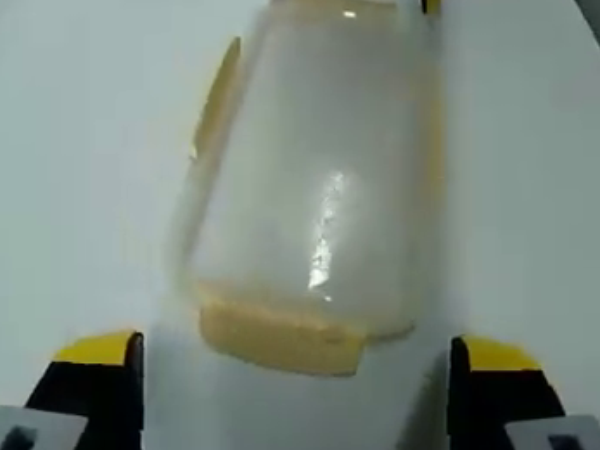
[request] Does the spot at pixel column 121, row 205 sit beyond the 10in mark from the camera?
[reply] No
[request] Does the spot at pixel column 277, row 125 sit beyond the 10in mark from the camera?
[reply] No
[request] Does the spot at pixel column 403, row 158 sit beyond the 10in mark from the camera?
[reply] No
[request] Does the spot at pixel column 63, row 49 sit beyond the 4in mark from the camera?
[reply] Yes
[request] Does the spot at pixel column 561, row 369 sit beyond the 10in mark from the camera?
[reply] No
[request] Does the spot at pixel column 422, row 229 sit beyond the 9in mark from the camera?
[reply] No
